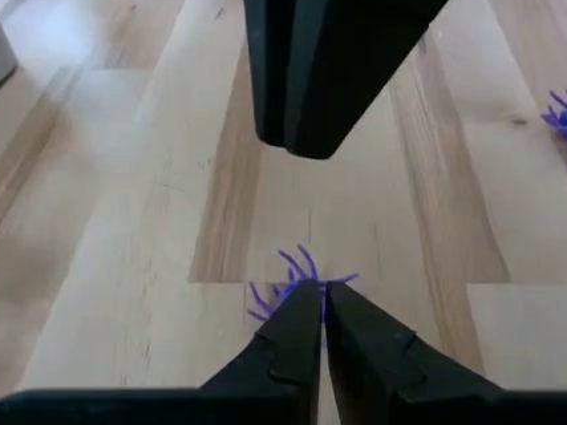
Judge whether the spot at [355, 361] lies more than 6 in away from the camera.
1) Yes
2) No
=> 2
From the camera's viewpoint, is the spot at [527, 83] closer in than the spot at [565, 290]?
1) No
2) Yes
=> 1
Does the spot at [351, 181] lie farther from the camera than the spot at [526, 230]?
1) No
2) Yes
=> 2
